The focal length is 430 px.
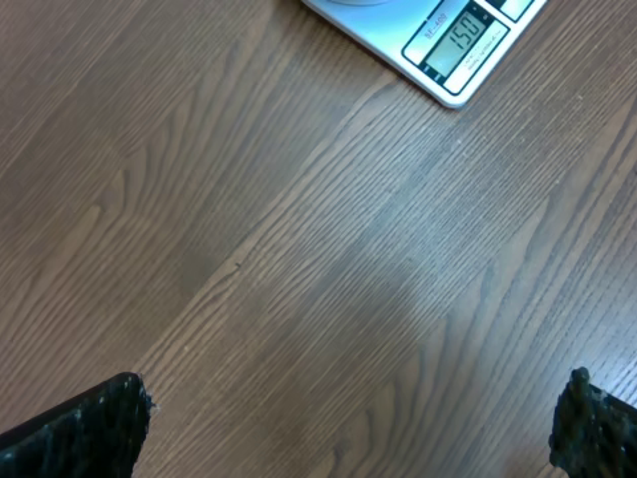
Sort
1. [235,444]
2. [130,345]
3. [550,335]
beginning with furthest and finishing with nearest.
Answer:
[130,345], [235,444], [550,335]

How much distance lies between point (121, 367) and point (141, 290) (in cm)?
6.5

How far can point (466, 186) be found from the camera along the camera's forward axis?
328 millimetres

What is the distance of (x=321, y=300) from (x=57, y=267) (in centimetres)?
23.2

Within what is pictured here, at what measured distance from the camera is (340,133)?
35.0cm

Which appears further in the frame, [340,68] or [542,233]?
[340,68]

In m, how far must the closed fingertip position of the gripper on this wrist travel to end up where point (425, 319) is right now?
0.244

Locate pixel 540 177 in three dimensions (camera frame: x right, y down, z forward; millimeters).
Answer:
(171, -48, 318)

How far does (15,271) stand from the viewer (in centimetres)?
39.4

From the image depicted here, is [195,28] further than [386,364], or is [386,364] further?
[195,28]

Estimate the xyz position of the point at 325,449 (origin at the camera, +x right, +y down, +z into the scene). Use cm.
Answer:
(0.6, 16.2, 33.1)

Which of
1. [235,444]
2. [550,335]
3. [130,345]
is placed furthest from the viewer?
[130,345]

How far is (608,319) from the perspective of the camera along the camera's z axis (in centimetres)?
30.0

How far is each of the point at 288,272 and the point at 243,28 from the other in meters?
0.213

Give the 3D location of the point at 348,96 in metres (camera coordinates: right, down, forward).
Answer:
(0.025, -0.117, 0.351)

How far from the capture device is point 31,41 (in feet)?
1.355

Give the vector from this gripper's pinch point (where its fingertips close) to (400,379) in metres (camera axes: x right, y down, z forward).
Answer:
(0.056, 0.073, 0.230)

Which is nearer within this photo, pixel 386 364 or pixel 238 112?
pixel 386 364

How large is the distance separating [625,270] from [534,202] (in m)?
0.083

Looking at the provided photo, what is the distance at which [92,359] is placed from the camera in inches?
14.70

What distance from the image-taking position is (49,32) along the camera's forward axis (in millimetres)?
410

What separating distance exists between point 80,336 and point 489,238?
345mm

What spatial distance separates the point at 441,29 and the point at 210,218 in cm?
23.6

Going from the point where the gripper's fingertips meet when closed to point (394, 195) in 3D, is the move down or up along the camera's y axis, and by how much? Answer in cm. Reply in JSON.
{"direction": "up", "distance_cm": 6.8}

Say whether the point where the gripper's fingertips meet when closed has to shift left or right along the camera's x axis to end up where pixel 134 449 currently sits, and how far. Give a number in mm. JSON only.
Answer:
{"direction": "left", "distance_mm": 46}

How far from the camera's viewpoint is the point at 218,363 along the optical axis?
13.88 inches

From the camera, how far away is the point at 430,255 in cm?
32.8
